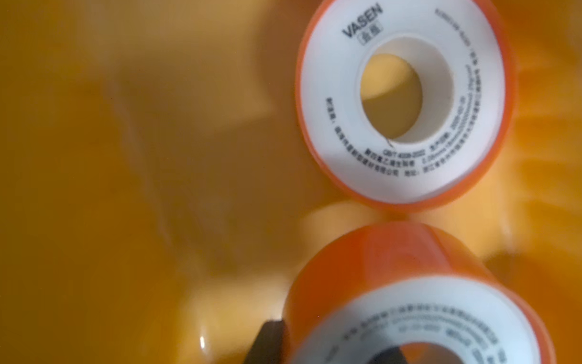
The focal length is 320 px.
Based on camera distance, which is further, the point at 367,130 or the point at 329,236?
the point at 329,236

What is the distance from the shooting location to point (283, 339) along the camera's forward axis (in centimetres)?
8.6

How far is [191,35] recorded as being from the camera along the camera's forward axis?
115 mm

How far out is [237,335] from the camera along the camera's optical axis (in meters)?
0.133

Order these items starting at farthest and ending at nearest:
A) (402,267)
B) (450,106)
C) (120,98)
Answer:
(120,98)
(450,106)
(402,267)

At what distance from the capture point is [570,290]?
0.107 meters

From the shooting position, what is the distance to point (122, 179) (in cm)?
11.8

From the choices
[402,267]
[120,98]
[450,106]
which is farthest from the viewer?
[120,98]

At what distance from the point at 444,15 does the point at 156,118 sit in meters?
0.102

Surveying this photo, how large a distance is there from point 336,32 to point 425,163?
0.048 meters

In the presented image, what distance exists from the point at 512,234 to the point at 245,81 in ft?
0.402

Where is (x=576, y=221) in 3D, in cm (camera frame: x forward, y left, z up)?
(10.0, -9.8, -1.3)

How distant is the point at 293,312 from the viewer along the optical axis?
0.085 meters

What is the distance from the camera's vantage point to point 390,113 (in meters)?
0.119

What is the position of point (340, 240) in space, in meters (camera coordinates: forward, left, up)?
(0.092, -0.014, -0.015)

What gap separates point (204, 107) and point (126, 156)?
0.031 meters

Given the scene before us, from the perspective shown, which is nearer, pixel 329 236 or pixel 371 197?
pixel 371 197

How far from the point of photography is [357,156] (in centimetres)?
10.0

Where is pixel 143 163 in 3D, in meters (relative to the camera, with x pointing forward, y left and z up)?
(0.122, 0.052, 0.007)

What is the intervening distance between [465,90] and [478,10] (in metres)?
0.023

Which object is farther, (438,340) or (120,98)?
(120,98)

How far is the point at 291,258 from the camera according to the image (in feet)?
0.421

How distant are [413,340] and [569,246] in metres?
0.079
